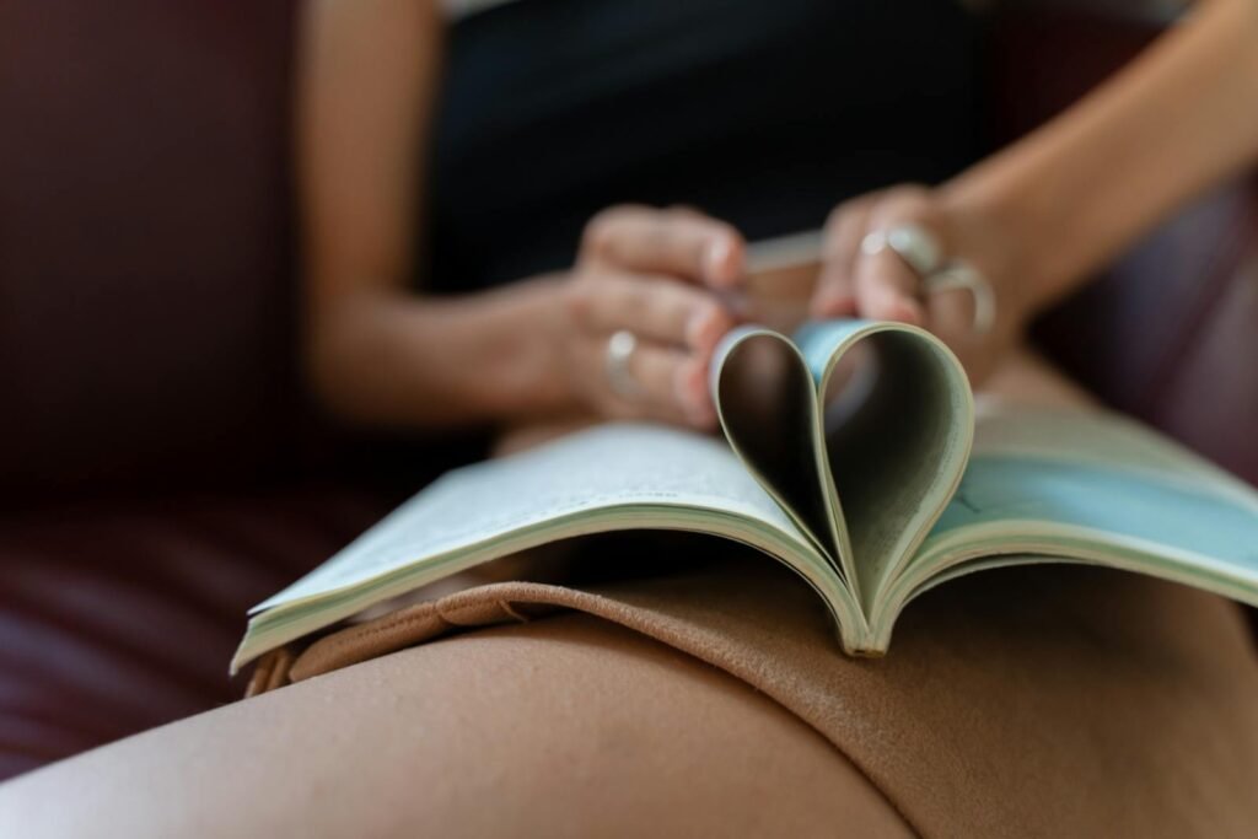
Taking its longest dimension, the silver ring at x=907, y=247 measures about 2.4 centimetres.
The camera is separated from the silver ring at x=907, y=247 by 49.7 centimetres.
